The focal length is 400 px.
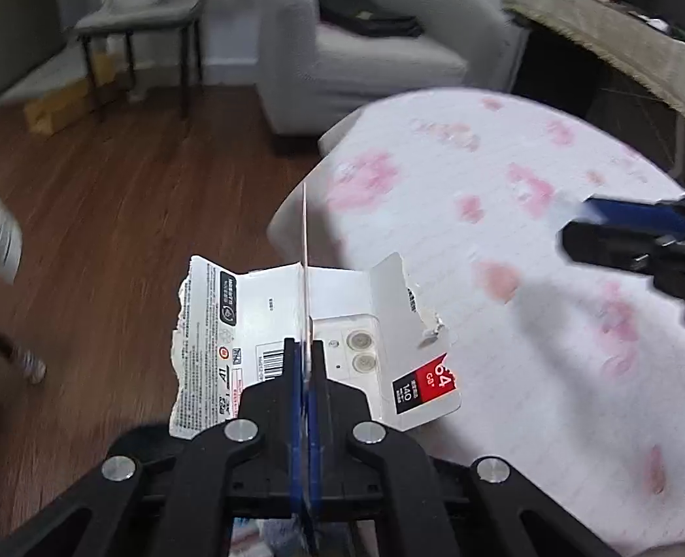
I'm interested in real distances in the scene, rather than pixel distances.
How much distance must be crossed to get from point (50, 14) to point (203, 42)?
4.824ft

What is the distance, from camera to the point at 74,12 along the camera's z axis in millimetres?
1845

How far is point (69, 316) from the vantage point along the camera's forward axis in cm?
71.4

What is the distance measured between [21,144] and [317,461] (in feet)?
5.53

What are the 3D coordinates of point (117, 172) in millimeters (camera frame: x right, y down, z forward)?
(-682, -316, 1053)

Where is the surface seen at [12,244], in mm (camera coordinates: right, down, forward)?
(-437, -37, 400)

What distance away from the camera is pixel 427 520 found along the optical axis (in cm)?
5.7

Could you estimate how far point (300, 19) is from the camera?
32.08 inches

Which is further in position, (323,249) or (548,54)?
(548,54)

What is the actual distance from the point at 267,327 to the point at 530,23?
1724 millimetres

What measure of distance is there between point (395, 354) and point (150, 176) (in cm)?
113.0

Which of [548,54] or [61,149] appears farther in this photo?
[548,54]

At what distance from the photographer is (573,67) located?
4.328ft

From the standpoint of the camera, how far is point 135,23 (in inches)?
35.48

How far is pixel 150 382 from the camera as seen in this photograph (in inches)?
26.29

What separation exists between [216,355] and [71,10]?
3.07 meters

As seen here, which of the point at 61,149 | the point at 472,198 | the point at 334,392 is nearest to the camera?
the point at 334,392

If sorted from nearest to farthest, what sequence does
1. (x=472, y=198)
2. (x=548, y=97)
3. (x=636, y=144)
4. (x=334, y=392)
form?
(x=334, y=392) < (x=472, y=198) < (x=636, y=144) < (x=548, y=97)

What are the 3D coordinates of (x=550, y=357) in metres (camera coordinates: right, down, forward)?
(0.109, 0.042, 0.188)

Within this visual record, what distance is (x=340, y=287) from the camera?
16.5cm

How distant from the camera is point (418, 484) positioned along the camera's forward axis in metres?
0.07

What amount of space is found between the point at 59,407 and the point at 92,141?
988mm

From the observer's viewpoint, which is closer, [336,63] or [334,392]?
[334,392]
